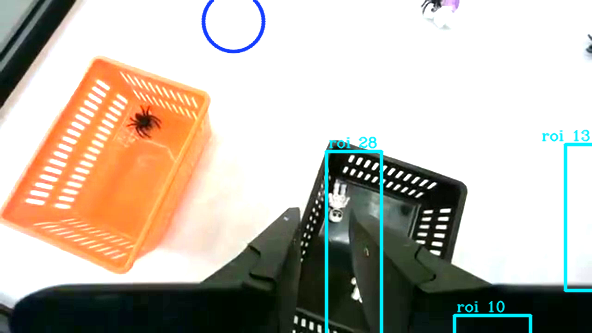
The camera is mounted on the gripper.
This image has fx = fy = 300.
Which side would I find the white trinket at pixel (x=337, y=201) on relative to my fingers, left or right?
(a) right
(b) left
(a) right
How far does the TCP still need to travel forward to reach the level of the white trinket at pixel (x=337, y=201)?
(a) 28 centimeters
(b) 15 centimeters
(b) 15 centimeters
